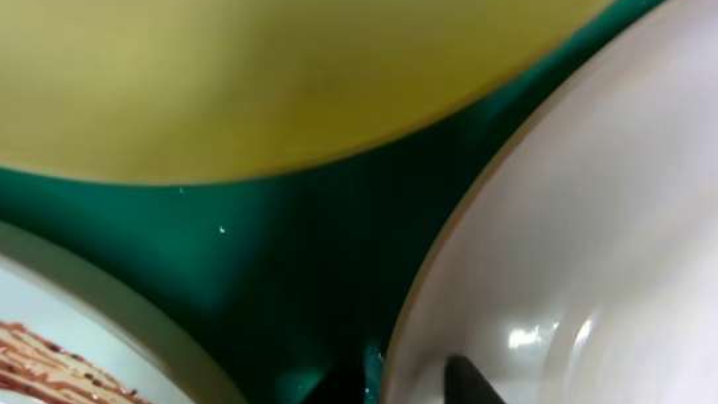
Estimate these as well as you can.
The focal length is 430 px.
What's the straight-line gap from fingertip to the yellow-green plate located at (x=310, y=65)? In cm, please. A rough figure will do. 7 centimetres away.
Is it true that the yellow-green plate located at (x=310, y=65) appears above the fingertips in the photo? Yes.
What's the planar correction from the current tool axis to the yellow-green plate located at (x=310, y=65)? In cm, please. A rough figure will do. You'd move 2 centimetres left and 6 centimetres up.
